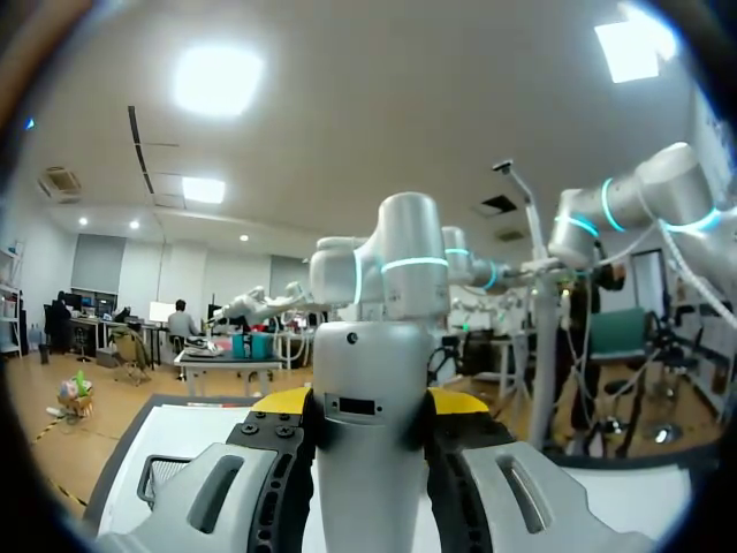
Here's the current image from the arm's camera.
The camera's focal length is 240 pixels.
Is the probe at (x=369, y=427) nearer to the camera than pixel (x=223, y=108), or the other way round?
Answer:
probe at (x=369, y=427)
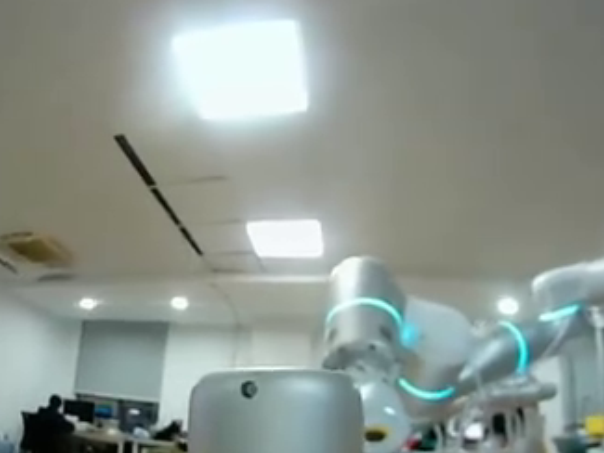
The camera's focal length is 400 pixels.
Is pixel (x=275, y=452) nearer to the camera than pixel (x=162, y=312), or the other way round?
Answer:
pixel (x=275, y=452)
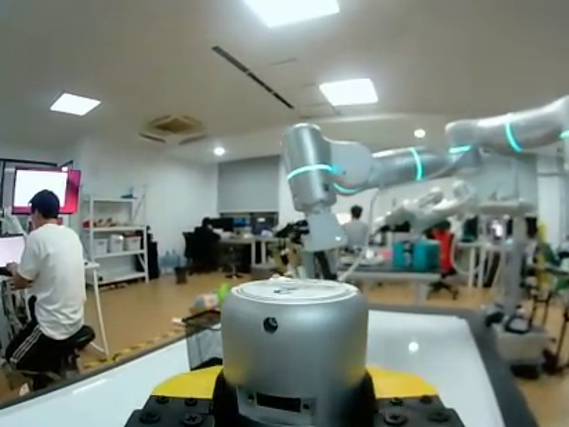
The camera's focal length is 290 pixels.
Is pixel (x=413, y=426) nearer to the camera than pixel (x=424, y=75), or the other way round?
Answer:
pixel (x=413, y=426)
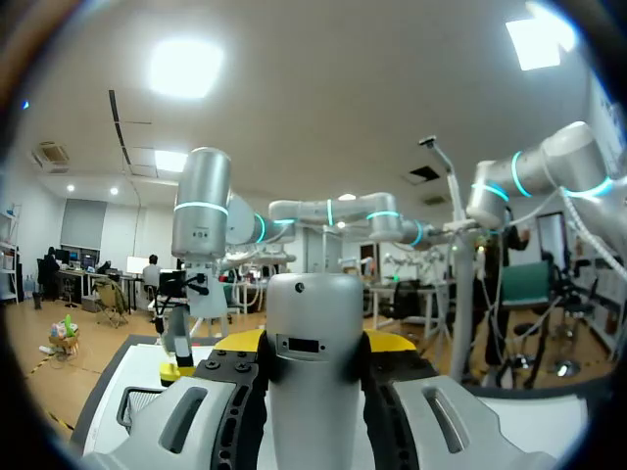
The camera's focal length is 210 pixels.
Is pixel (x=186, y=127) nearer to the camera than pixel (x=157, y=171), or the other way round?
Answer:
pixel (x=186, y=127)
